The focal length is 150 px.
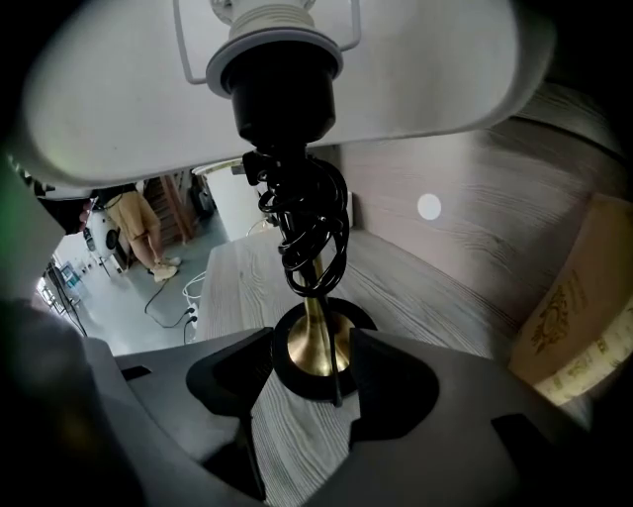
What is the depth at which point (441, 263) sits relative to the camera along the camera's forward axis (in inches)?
10.00

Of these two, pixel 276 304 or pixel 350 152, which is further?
pixel 350 152

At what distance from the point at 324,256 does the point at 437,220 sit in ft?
0.836

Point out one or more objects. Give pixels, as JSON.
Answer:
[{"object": "tan box", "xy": [580, 317]}]

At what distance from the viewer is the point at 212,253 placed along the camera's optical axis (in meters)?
0.429

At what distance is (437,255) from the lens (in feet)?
0.849

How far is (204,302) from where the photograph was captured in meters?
0.260

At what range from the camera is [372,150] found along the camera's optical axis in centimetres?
30.4

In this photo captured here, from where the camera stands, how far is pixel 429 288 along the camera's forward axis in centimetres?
23.1

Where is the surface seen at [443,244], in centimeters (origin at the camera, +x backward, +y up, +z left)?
(-24.0, 1.8, -24.6)

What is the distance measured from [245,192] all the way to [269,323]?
95.1 centimetres

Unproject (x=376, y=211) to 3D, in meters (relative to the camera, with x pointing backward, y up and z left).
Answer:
(-0.376, 0.112, -0.158)

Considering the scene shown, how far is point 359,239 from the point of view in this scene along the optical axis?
15.71 inches

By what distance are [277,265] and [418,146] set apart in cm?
38.5

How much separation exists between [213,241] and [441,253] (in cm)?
204.5

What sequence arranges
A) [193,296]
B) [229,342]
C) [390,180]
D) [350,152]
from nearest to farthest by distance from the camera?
[229,342] < [390,180] < [350,152] < [193,296]

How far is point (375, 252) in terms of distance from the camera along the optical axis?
0.344m

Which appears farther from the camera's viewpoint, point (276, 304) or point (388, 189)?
point (388, 189)
